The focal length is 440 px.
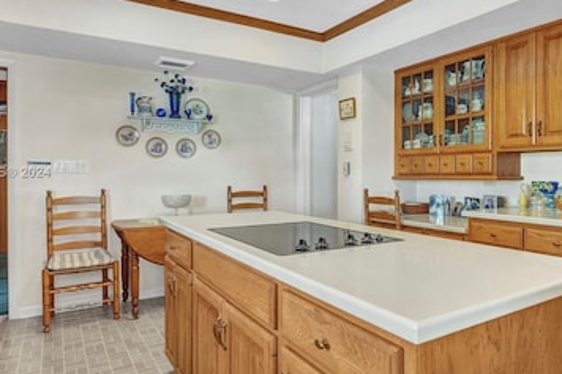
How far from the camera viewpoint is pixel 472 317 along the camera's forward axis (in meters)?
0.83

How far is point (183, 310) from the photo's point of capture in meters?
2.24

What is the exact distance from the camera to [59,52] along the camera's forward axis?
373cm

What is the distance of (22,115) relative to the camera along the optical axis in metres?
3.89

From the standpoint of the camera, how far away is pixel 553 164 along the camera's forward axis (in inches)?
112

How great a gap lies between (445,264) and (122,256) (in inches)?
137

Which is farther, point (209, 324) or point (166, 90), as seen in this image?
point (166, 90)

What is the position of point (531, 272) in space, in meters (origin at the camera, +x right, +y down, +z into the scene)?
(0.66, 0.23, 1.08)

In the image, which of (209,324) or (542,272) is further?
(209,324)

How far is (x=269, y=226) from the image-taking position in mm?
2183

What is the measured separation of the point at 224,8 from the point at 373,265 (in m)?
2.77

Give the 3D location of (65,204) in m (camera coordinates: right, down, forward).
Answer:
(-1.71, 0.14, 3.97)

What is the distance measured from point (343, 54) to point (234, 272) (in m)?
2.65

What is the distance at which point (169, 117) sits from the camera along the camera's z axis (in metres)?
4.17

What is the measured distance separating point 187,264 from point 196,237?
0.21 metres

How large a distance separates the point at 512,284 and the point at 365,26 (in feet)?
9.40

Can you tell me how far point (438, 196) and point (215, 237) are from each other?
254cm

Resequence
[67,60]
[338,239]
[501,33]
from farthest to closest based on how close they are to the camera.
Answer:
[67,60] → [501,33] → [338,239]

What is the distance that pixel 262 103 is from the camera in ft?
15.6

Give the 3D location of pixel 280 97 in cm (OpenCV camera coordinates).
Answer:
(2, -97, 483)

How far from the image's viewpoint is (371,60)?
3.55 meters

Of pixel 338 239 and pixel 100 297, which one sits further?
pixel 100 297

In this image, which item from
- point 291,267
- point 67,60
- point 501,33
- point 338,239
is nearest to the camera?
point 291,267
